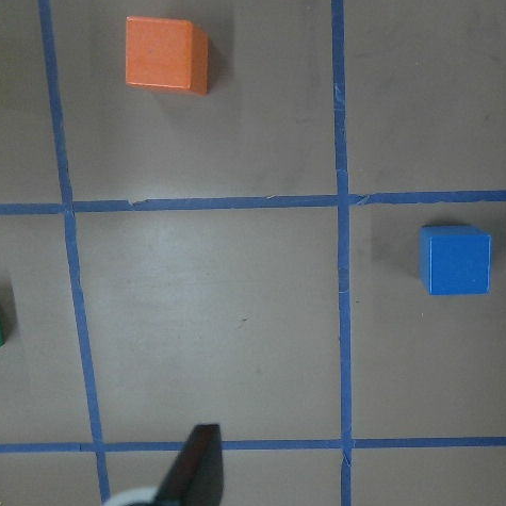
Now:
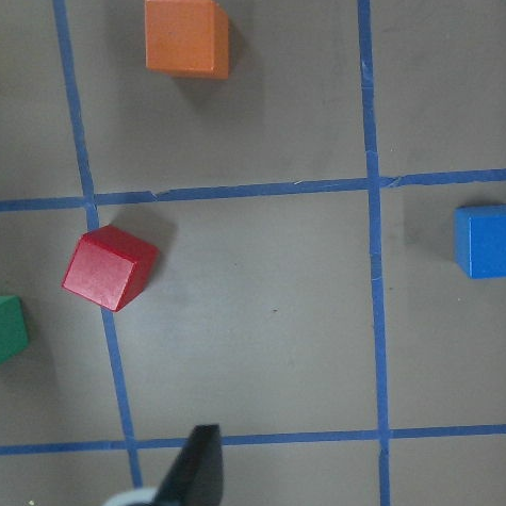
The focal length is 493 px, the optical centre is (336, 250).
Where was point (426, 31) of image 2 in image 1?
[396, 58]
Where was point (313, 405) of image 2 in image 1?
[279, 413]
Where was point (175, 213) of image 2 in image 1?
[149, 222]
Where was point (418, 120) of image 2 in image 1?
[386, 142]
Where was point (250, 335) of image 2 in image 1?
[220, 342]
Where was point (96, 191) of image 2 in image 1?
[74, 198]
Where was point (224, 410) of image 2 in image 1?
[191, 416]
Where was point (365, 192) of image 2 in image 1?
[335, 208]
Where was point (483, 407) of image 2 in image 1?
[444, 420]
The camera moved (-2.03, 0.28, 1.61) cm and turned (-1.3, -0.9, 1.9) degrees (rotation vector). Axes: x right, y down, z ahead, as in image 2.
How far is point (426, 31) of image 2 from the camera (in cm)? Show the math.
Match in image 1: (396, 58)
Lens distortion: small
Without the rotation = (396, 58) rotated by (1.3, 0.9, -1.9) degrees = (398, 43)
Shift in x = 398 − 426 = -28 px
Pixels from centre = 398 − 336 = 62 px
Depth = (focal length × move right − pixels from centre × move ahead) / shift = (493 × (-2.03) − 62 × 1.61) / (-28) = (-1000.79 − 99.82) / (-28) = -1100.61 / (-28) = 39.3 cm
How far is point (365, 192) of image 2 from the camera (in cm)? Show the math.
Match in image 1: (335, 208)
Lens distortion: small
Without the rotation = (335, 208) rotated by (1.3, 0.9, -1.9) degrees = (341, 197)
Shift in x = 341 − 365 = -24 px
Pixels from centre = 341 − 336 = 5 px
Depth = (focal length × move right − pixels from centre × move ahead) / shift = (493 × (-2.03) − 5 × 1.61) / (-24) = (-1000.79 − 8.05) / (-24) = -1008.84 / (-24) = 42.0 cm
